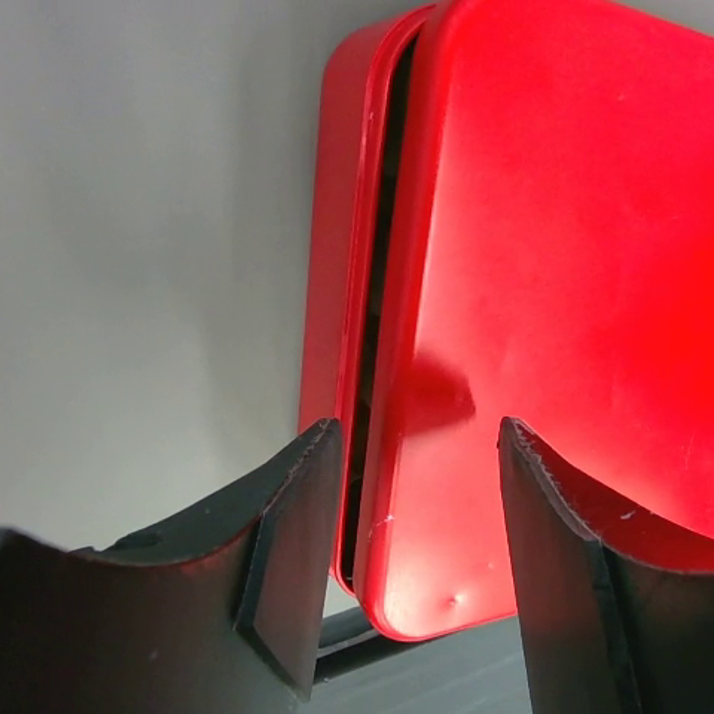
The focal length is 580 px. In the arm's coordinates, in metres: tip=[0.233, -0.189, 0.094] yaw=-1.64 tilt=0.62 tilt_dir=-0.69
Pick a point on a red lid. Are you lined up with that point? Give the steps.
Red lid: at (634, 194)
Where the gripper would land if lowered vertically: (414, 426)
Offset right in the picture ≈ 0.068 m
Offset up in the picture ≈ 0.056 m
Picture right, in the arm's axes = (cos(yaw), sin(yaw)) = (cos(-1.64), sin(-1.64)) = (-0.069, -0.998)
Picture up, in the arm's axes = (-sin(yaw), cos(yaw)) = (0.998, -0.069)
Move = offset right × picture right + offset up × picture up = 0.068 × (-0.069, -0.998) + 0.056 × (0.998, -0.069) = (0.051, -0.072) m
New position = tip + move = (0.233, -0.189) + (0.051, -0.072) = (0.284, -0.261) m
Length of the move = √(0.051² + (-0.072)²) = 0.088 m
Lined up (within 0.02 m)? 0.088 ≥ 0.02, so no
